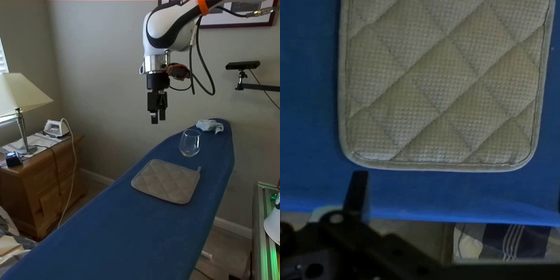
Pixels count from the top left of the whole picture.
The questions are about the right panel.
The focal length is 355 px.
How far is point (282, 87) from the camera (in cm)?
32.0
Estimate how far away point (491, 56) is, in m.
0.348
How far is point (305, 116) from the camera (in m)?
0.328
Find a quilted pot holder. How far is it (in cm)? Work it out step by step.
Position in the image: (446, 66)
Opposite edges: (338, 63), (546, 68)
Span in the image = √((546 − 338)² + (68 − 63)²) = 208 px
Actual span ≈ 20.9 cm
Distance = focal length × actual span / span in the image = 355 × 20.9 / 208 = 35.7 cm
